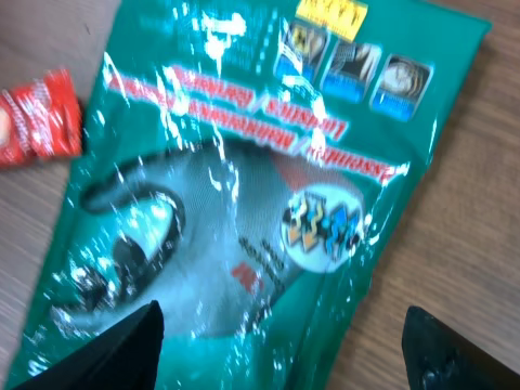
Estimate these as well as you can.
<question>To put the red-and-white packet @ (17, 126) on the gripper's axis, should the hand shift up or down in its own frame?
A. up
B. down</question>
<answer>A</answer>
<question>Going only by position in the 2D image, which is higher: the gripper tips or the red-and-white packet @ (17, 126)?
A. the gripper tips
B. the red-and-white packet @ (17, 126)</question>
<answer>B</answer>
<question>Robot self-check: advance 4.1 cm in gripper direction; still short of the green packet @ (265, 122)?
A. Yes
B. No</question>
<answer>A</answer>
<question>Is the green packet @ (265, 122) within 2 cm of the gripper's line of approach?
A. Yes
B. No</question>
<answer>B</answer>
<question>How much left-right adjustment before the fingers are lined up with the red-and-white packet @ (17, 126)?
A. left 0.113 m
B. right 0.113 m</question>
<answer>A</answer>
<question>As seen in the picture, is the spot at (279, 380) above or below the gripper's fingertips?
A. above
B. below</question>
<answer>B</answer>
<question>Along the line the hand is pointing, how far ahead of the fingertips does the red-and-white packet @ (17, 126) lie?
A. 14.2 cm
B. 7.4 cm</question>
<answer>B</answer>
